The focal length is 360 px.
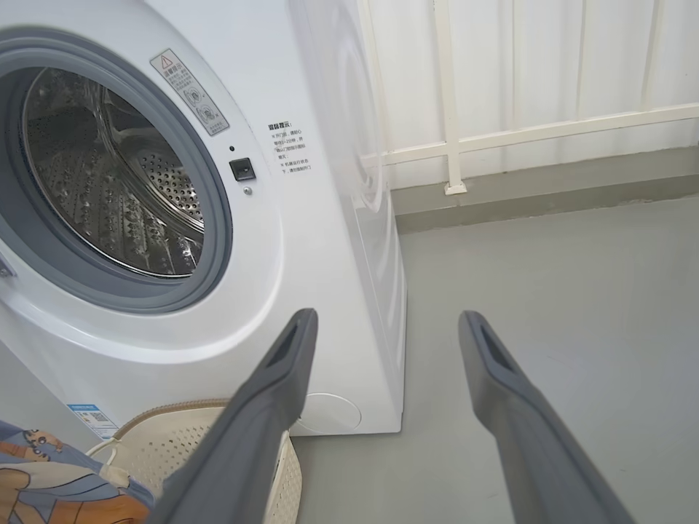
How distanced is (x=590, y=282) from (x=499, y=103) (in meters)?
0.577

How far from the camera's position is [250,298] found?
18.03 inches

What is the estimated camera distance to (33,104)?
45.3 cm

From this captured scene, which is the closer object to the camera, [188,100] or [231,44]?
[231,44]

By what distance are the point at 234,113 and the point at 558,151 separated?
1.101 meters

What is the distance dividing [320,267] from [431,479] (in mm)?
345

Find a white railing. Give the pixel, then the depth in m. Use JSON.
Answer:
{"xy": [566, 124], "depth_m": 0.980}

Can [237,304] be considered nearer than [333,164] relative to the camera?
No

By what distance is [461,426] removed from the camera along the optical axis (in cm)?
54.1

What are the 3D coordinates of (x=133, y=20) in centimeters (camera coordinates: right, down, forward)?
(-18.6, -20.9, 30.9)

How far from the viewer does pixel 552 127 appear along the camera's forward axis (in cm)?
99.0

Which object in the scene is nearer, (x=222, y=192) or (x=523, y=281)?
(x=222, y=192)

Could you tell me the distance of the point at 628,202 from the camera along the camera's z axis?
3.078ft

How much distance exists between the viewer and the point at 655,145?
1.029 m

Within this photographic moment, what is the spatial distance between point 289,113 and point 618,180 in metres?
1.022

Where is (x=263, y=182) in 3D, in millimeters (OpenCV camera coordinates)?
(-88, -83, 375)

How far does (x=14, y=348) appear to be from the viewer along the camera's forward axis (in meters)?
0.562

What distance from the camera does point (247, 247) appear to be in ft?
1.388
